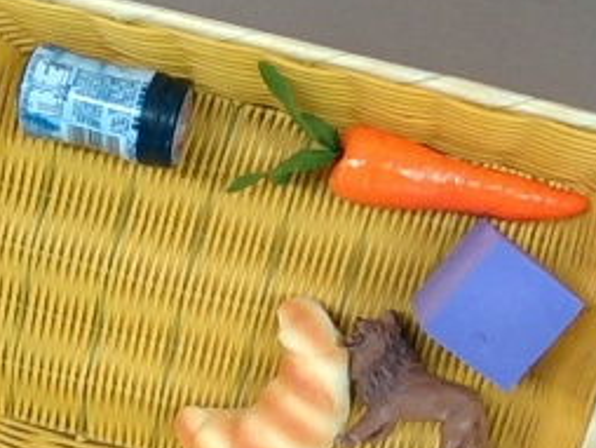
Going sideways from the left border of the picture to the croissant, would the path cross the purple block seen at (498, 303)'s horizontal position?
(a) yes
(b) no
(b)
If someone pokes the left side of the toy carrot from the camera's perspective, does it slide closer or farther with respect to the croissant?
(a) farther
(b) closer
(a)
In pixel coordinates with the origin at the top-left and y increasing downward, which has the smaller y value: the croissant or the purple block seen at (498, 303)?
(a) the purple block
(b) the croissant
(a)
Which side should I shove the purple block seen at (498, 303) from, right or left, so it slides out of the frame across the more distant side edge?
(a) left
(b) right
(b)
